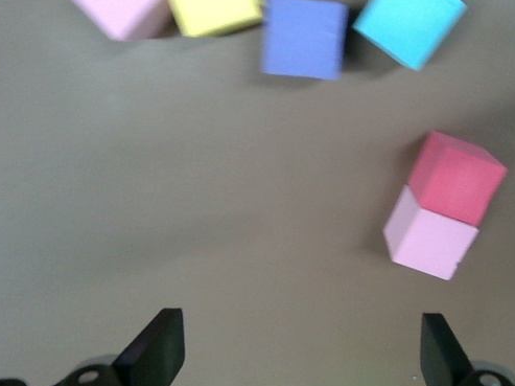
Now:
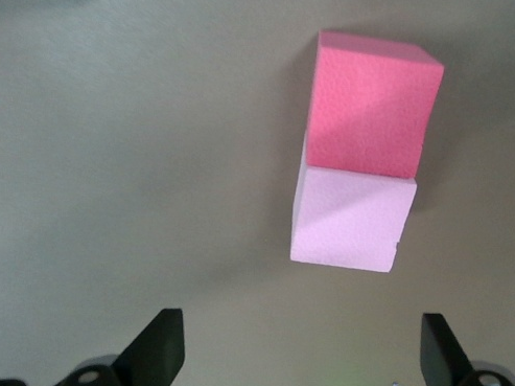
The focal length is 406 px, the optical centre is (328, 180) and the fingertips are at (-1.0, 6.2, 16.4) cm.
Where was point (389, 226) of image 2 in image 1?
[455, 251]
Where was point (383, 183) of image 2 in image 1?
[458, 225]
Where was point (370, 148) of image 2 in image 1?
[455, 203]
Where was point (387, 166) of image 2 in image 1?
[462, 216]
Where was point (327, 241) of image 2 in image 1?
[417, 253]
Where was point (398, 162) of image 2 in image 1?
[468, 215]
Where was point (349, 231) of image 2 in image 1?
[432, 249]
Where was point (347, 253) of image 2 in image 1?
[426, 263]
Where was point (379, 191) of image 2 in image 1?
[455, 229]
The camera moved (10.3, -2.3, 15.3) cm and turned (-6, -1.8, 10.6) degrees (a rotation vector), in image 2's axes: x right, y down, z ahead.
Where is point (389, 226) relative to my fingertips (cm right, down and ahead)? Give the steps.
In image 1: (455, 251)
Lens distortion: small
Without the rotation = (455, 251) rotated by (6, 1.8, -10.6) degrees = (475, 183)
Disparity in x = 475 - 389 = 86 px
Pixels from centre = 475 - 328 = 147 px
Depth = (focal length · move right - pixels from centre · move ahead) / disparity = (406 · 10.3 - 147 · 15.3) / 86 = (4181.8 - 2249.1) / 86 = 1932.7 / 86 = 22.5 cm
Right of the camera = (x - centre x) · depth / focal length = (389 - 328) · 22.5 / 406 = 3.4 cm
Down from the camera = (y - centre y) · depth / focal length = (226 - 180) · 22.5 / 406 = 2.5 cm
From the fingertips = (right, down, depth) - fingertips = (3.4, 2.5, 22.5) - (-1.0, 6.2, 16.4) = (4.4, -3.7, 6.1) cm
Between the fingers? no
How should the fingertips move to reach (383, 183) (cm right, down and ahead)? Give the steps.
In image 1: (458, 225)
Lens distortion: small
Without the rotation = (458, 225) rotated by (6, 1.8, -10.6) degrees = (474, 157)
Disparity in x = 474 - 383 = 91 px
Pixels from centre = 474 - 328 = 146 px
Depth = (focal length · move right - pixels from centre · move ahead) / disparity = (406 · 10.3 - 146 · 15.3) / 91 = (4181.8 - 2233.8) / 91 = 1948 / 91 = 21.4 cm
Right of the camera = (x - centre x) · depth / focal length = (383 - 328) · 21.4 / 406 = 2.9 cm
Down from the camera = (y - centre y) · depth / focal length = (183 - 180) · 21.4 / 406 = 0.2 cm
From the fingertips = (right, down, depth) - fingertips = (2.9, 0.2, 21.4) - (-1.0, 6.2, 16.4) = (3.9, -6.0, 5.0) cm
Between the fingers? no
